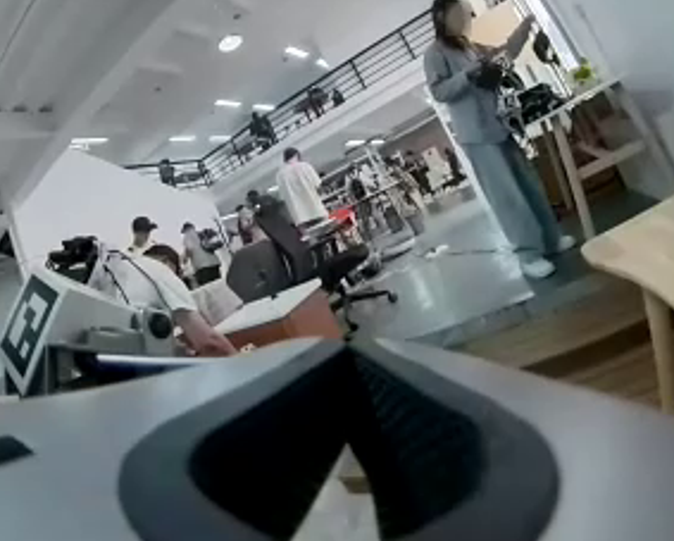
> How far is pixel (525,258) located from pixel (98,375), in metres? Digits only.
1.95
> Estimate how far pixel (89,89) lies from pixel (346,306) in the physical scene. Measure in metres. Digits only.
2.46
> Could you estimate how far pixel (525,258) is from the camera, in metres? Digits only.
1.78
